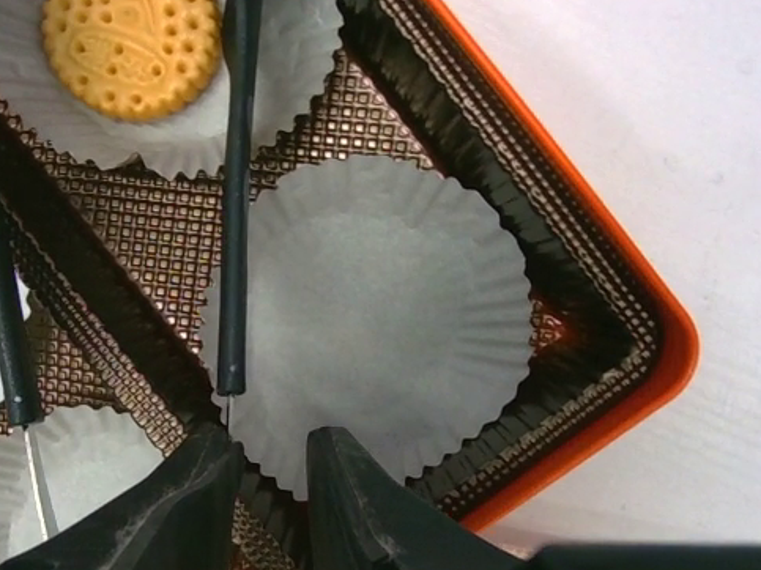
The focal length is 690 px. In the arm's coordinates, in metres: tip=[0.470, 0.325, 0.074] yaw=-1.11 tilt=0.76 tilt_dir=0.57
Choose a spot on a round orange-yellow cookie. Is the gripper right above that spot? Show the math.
Round orange-yellow cookie: pixel (128, 24)
Going straight down, the gripper lands at: (289, 399)
Gap right in the picture ≈ -0.042 m
Gap up in the picture ≈ 0.100 m
Picture right, in the arm's axes = (cos(yaw), sin(yaw)) = (cos(-1.11), sin(-1.11)) = (0.445, -0.896)
Picture up, in the arm's axes = (-sin(yaw), cos(yaw)) = (0.896, 0.445)
Move = gap right × picture right + gap up × picture up = -0.042 × (0.445, -0.896) + 0.100 × (0.896, 0.445) = (0.071, 0.082) m
New position = tip + move = (0.470, 0.325) + (0.071, 0.082) = (0.541, 0.407) m
Length of the move = √(0.071² + 0.082²) = 0.108 m
Lined up (within 0.02 m)? 0.108 ≥ 0.02, so no
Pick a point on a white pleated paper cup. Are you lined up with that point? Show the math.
White pleated paper cup: pixel (388, 284)
Going straight down, the gripper lands at: (289, 399)
Gap right in the picture ≈ 0.027 m
Gap up in the picture ≈ 0.032 m
Picture right, in the arm's axes = (cos(yaw), sin(yaw)) = (cos(-1.11), sin(-1.11)) = (0.445, -0.896)
Picture up, in the arm's axes = (-sin(yaw), cos(yaw)) = (0.896, 0.445)
Move = gap right × picture right + gap up × picture up = 0.027 × (0.445, -0.896) + 0.032 × (0.896, 0.445) = (0.041, -0.010) m
New position = tip + move = (0.470, 0.325) + (0.041, -0.010) = (0.511, 0.315) m
Length of the move = √(0.041² + (-0.010)²) = 0.042 m
Lined up (within 0.02 m)? 0.042 ≥ 0.02, so no
